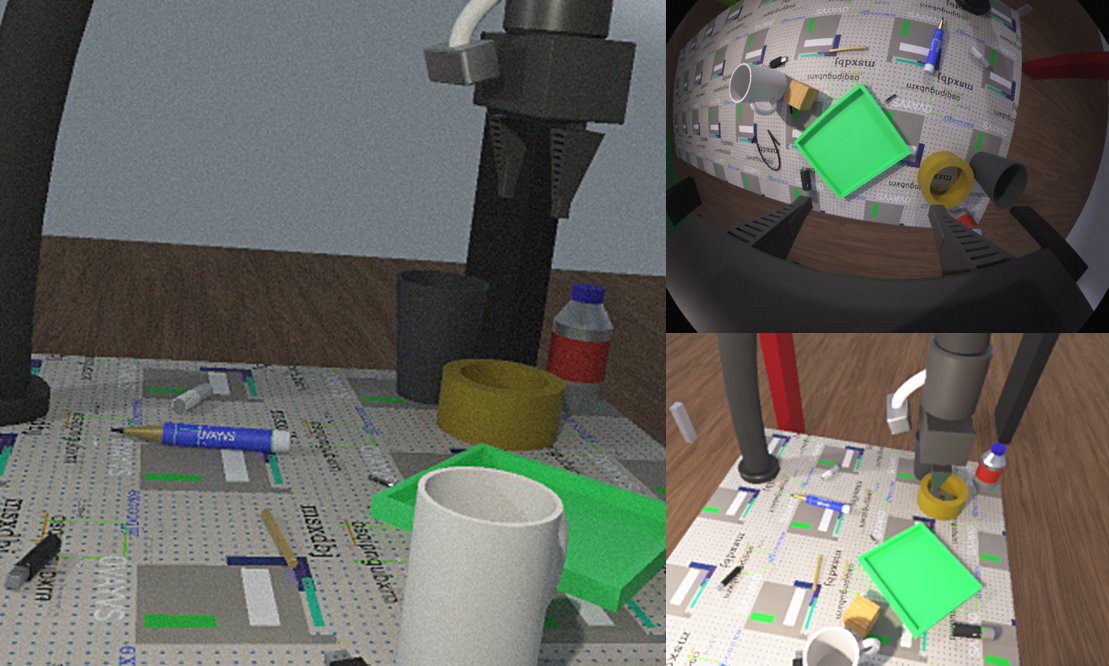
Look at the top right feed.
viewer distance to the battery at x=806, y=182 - 302 mm.
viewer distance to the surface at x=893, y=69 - 247 mm.
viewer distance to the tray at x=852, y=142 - 291 mm.
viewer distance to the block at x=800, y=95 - 221 mm.
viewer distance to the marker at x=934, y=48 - 215 mm.
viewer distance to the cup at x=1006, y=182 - 249 mm.
